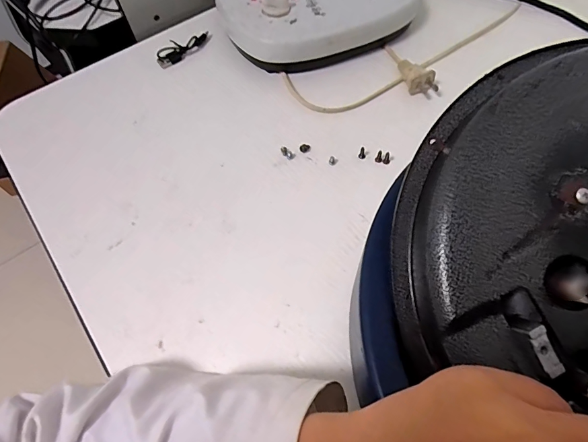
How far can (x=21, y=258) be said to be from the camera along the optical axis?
1.13 m

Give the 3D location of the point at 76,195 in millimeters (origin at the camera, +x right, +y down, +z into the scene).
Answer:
(-318, -37, 558)

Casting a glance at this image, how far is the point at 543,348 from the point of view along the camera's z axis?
17.0 centimetres

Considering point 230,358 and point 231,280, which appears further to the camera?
point 231,280

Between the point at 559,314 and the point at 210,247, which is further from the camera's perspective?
the point at 210,247

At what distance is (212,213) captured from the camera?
0.34 m

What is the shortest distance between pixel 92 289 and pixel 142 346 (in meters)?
0.07

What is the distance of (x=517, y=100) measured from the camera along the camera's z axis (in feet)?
0.63

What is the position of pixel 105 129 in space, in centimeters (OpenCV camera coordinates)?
(-24.9, -12.0, 50.3)

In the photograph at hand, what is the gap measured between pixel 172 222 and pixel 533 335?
0.27 metres

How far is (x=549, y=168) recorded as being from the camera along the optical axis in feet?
0.60

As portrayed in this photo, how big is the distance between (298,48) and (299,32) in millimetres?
17

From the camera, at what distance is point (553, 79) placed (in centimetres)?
19.4

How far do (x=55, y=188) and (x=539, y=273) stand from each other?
1.745ft

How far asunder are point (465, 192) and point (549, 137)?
0.168 feet

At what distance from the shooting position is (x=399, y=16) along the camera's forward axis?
0.42 metres

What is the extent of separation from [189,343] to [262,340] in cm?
5.4

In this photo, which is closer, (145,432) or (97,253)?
(145,432)

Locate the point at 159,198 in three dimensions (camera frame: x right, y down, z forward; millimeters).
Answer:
(-123, -20, 347)

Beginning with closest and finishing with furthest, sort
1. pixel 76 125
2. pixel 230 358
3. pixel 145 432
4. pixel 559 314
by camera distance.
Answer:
pixel 559 314 < pixel 145 432 < pixel 230 358 < pixel 76 125

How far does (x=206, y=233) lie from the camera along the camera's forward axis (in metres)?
0.33

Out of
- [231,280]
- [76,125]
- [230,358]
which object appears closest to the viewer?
[230,358]

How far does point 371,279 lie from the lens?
208mm
